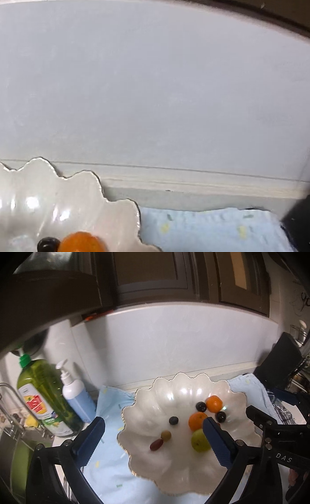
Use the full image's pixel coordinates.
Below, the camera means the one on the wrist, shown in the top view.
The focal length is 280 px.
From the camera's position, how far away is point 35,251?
0.780ft

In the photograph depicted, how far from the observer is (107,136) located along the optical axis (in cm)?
30.1

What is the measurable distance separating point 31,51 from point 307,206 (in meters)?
0.366

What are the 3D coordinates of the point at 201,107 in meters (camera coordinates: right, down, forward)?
(0.051, -0.021, 0.299)

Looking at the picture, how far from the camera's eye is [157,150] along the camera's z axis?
316mm

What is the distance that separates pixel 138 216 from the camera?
0.764 feet

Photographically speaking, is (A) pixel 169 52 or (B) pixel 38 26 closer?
(B) pixel 38 26

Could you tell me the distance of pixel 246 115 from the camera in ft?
1.017

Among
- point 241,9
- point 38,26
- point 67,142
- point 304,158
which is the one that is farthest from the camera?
point 304,158

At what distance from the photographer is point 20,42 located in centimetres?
24.2

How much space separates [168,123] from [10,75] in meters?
0.174

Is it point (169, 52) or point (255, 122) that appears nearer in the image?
point (169, 52)

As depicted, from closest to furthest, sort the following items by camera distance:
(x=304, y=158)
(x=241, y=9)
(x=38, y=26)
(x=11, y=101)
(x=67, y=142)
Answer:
(x=38, y=26)
(x=11, y=101)
(x=67, y=142)
(x=241, y=9)
(x=304, y=158)

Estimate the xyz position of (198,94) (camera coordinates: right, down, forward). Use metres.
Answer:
(0.047, -0.035, 0.292)

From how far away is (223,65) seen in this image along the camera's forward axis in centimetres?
28.1

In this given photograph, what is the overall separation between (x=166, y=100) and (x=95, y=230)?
0.496 feet

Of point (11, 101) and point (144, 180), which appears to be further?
point (144, 180)

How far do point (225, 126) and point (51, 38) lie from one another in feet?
0.680

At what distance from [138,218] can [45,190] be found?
4.47 inches

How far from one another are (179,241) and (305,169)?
0.711ft

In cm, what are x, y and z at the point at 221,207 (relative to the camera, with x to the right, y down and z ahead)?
(8.8, 10.1, 34.1)

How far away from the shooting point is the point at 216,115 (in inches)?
12.05

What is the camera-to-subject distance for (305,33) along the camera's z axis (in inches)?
13.17
